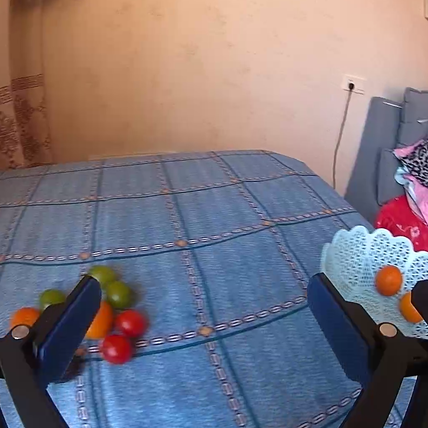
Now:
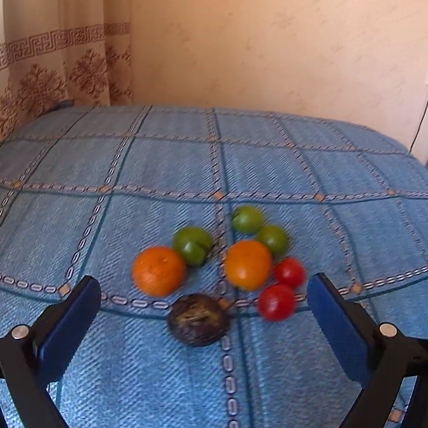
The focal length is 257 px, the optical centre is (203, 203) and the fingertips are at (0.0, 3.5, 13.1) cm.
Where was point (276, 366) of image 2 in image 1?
[119, 401]
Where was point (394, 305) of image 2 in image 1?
[251, 343]
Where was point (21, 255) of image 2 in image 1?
out of view
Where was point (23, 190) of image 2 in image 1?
out of view
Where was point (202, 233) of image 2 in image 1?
[57, 294]
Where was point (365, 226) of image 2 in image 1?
[226, 266]
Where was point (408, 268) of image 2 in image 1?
[276, 302]
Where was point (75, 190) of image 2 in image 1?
out of view
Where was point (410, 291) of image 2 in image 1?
[275, 326]
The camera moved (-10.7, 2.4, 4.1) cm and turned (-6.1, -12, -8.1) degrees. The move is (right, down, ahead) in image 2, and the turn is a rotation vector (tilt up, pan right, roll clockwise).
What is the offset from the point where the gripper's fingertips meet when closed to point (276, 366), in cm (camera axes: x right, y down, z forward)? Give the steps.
Match in image 1: (119, 401)
Lens distortion: too large to triangulate
Depth ~ 14.9 cm
Right of the camera ~ 5.2 cm
Down from the camera ~ 11.5 cm
From the fingertips = (right, down, depth) - fingertips = (5.2, 11.5, 14.9) - (0.0, 3.5, 13.1) = (5.2, 8.0, 1.8) cm
Is that point where the fingertips would close? no
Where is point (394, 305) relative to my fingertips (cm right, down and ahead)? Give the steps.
Match in image 1: (251, 343)
Lens distortion: too large to triangulate
Depth ~ 17.9 cm
Right of the camera ~ 18.1 cm
Down from the camera ~ 9.7 cm
From the fingertips = (right, down, depth) - fingertips = (18.1, 9.7, 17.9) - (0.0, 3.5, 13.1) = (18.1, 6.2, 4.8) cm
Is that point where the fingertips would close? no
